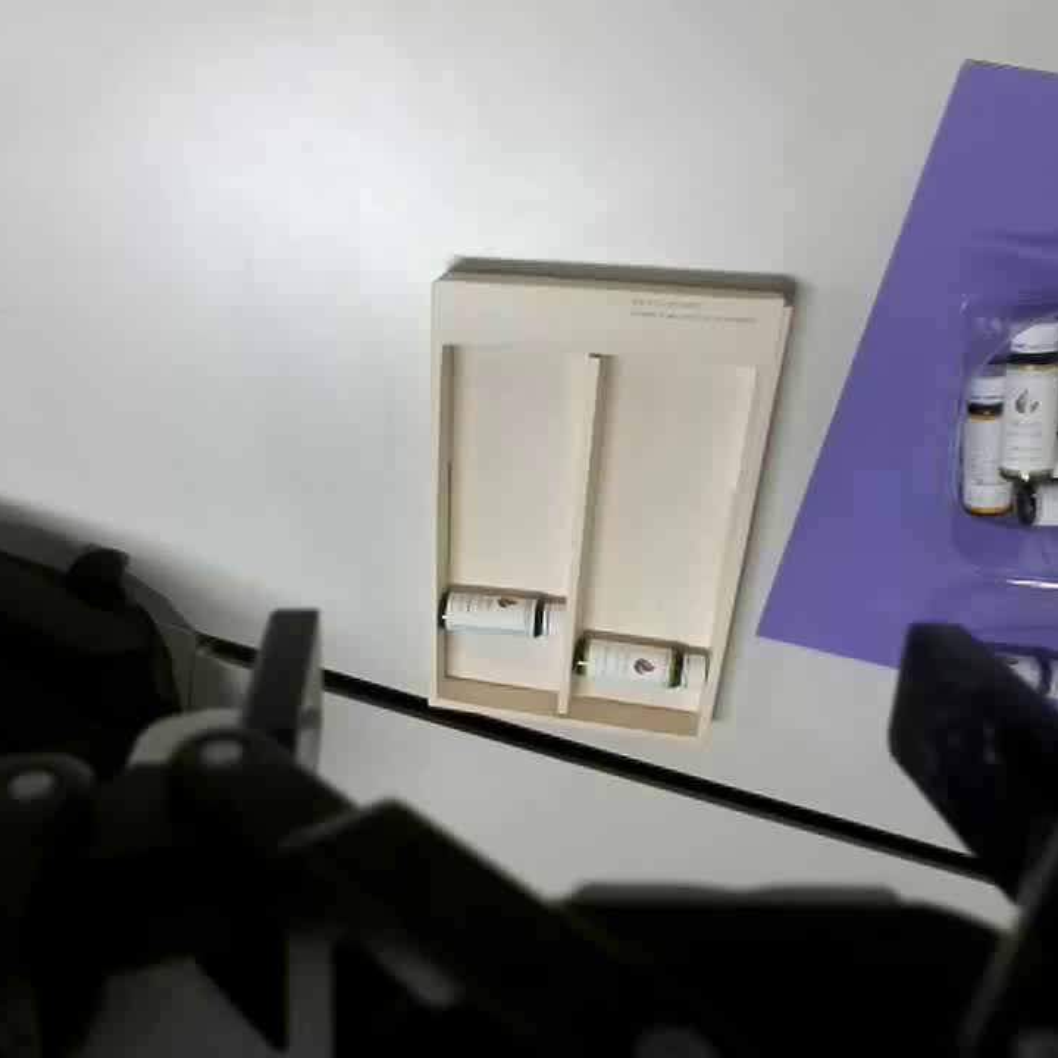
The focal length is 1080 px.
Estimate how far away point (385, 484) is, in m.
0.675
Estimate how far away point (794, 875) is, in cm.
75.5
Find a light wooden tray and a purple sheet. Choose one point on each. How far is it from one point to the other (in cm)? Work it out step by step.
Light wooden tray: pixel (628, 312), depth ≈ 56.5 cm
Purple sheet: pixel (892, 456), depth ≈ 59.4 cm
Difference in the image plane ≈ 16.8 cm
Depth difference = 59.4 − 56.5 = 2.9 cm
Straight-line distance = √(difference in the image plane² + depth difference²) = √(16.8² + 2.9²) = 17.0 cm
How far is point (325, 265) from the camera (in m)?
0.616
